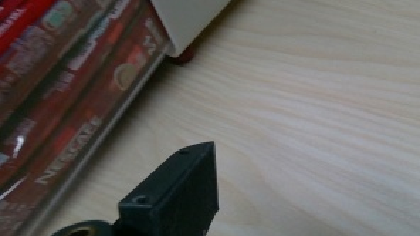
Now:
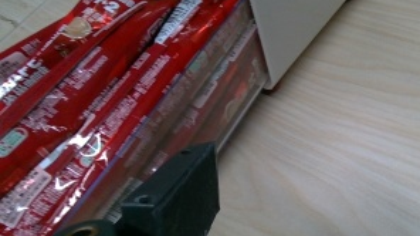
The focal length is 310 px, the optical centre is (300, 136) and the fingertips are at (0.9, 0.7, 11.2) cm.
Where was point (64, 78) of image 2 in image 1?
out of view
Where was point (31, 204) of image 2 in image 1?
out of view
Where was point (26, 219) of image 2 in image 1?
out of view
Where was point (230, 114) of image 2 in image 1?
[124, 81]
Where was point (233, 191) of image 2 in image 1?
[135, 165]
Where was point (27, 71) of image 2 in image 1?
out of view
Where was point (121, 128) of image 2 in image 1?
out of view
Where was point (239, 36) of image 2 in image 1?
out of view
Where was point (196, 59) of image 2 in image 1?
[55, 9]
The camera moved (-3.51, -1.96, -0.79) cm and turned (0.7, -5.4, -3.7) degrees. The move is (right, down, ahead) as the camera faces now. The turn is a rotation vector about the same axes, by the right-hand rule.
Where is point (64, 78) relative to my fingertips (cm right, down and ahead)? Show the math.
Match in image 1: out of view, so can't triangulate
Depth ≈ 13.7 cm
Right of the camera ≈ -10.6 cm
Down from the camera ≈ -2.6 cm
From the fingertips = (right, down, depth) - fingertips = (-10.6, -2.6, 13.7) - (0.9, 0.7, 11.2) = (-11.5, -3.3, 2.5) cm
Between the fingers? no
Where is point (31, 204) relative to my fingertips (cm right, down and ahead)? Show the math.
Match in image 1: out of view, so can't triangulate
Depth ≈ 12.3 cm
Right of the camera = (x - centre x) × depth / focal length = (31 - 300) × 12.3 / 310 = -10.7 cm
Down from the camera = (y - centre y) × depth / focal length = (204 - 136) × 12.3 / 310 = 2.7 cm
From the fingertips = (right, down, depth) - fingertips = (-10.7, 2.7, 12.3) - (0.9, 0.7, 11.2) = (-11.6, 2.0, 1.1) cm
Between the fingers? no
